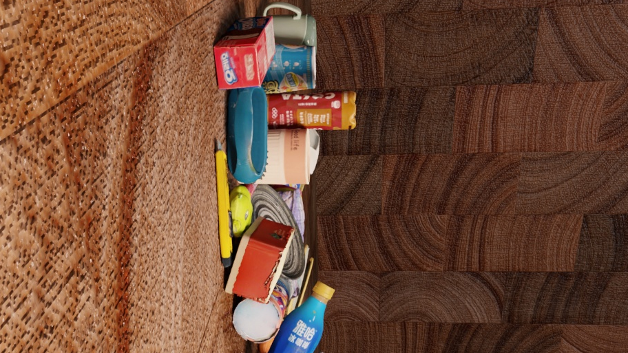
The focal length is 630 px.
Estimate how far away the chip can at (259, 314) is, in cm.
99.1
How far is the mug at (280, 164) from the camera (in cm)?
95.1
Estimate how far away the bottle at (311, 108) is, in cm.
95.4
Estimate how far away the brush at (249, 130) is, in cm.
85.2
